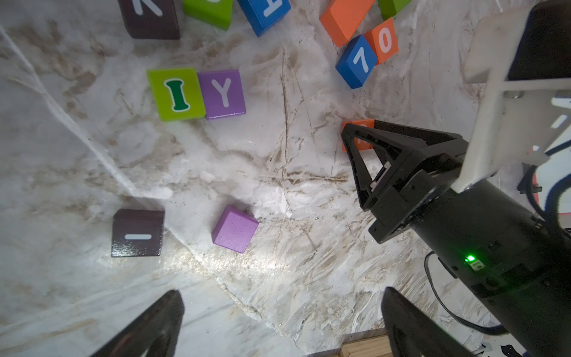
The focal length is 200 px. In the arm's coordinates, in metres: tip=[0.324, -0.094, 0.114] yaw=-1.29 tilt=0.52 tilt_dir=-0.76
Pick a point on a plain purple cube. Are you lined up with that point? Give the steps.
Plain purple cube: pixel (235, 229)
Where the gripper would land: (238, 227)
Gap right in the picture: about -0.002 m
Gap up in the picture: about 0.000 m
Picture right, in the arm's axes = (cos(yaw), sin(yaw)) = (cos(-1.29), sin(-1.29)) = (0.277, -0.961)
Picture up, in the arm's axes = (-sin(yaw), cos(yaw)) = (0.961, 0.277)
Move = gap right * picture right + gap up * picture up = -0.002 * (0.277, -0.961) + 0.000 * (0.961, 0.277) = (-0.001, 0.002) m
Goal = tip + move = (0.324, -0.094) + (-0.001, 0.002) = (0.323, -0.092) m
Distance to move = sqrt((-0.001)^2 + 0.002^2) = 0.002 m
Lined up (within 0.02 m)? 0.002 < 0.02, so yes
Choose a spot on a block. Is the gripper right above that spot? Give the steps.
Block: pixel (175, 86)
Where the gripper would land: (238, 227)
Gap right in the picture: about -0.036 m
Gap up in the picture: about 0.101 m
Picture right, in the arm's axes = (cos(yaw), sin(yaw)) = (cos(-1.29), sin(-1.29)) = (0.277, -0.961)
Picture up, in the arm's axes = (-sin(yaw), cos(yaw)) = (0.961, 0.277)
Move = gap right * picture right + gap up * picture up = -0.036 * (0.277, -0.961) + 0.101 * (0.961, 0.277) = (0.087, 0.063) m
Goal = tip + move = (0.324, -0.094) + (0.087, 0.063) = (0.411, -0.031) m
Distance to move = sqrt(0.087^2 + 0.063^2) = 0.107 m
Lined up (within 0.02 m)? 0.107 >= 0.02, so no
